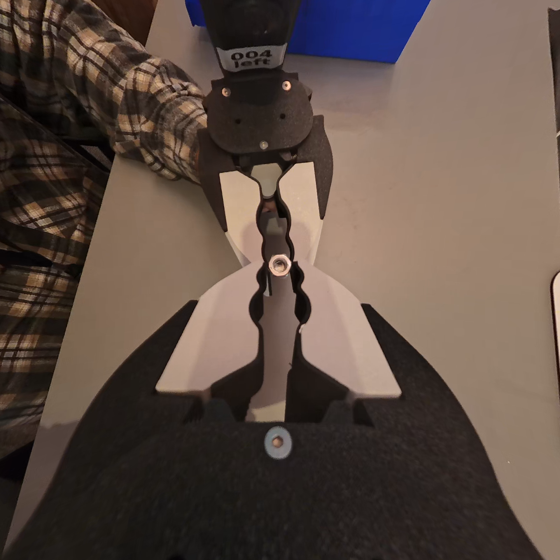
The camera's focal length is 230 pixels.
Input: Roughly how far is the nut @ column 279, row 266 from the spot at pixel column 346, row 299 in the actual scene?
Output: 6.2 cm.
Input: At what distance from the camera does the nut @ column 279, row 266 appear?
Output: 14.9 cm.
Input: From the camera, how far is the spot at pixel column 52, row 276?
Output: 30.0 cm.
